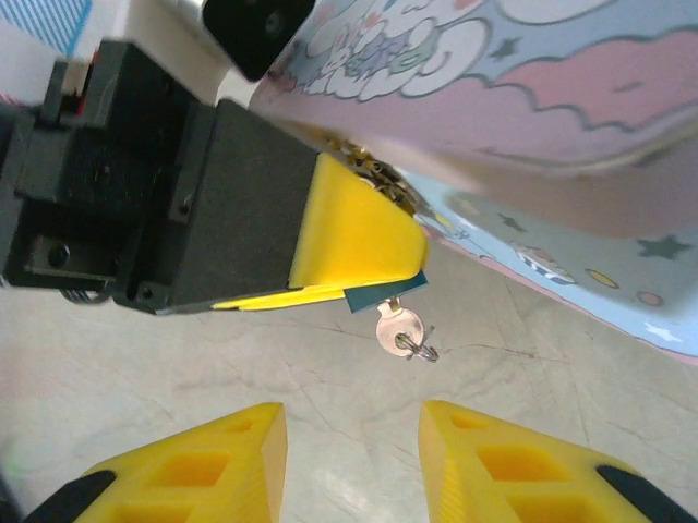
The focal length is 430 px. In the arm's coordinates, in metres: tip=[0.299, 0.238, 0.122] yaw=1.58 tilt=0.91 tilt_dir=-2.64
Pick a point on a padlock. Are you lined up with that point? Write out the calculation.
Padlock: at (399, 329)
Where the gripper would land if lowered straight down: (485, 411)
Gap right in the picture ≈ -0.004 m
Gap up in the picture ≈ 0.026 m
Picture right, in the arm's axes = (cos(yaw), sin(yaw)) = (cos(1.58), sin(1.58)) = (-0.009, 1.000)
Picture up, in the arm's axes = (-sin(yaw), cos(yaw)) = (-1.000, -0.009)
Move = gap right × picture right + gap up × picture up = -0.004 × (-0.009, 1.000) + 0.026 × (-1.000, -0.009) = (-0.026, -0.004) m
Goal = tip + move = (0.299, 0.238) + (-0.026, -0.004) = (0.273, 0.234) m
Distance to move = √((-0.026)² + (-0.004)²) = 0.026 m
Lined up (within 0.02 m)? 0.026 ≥ 0.02, so no
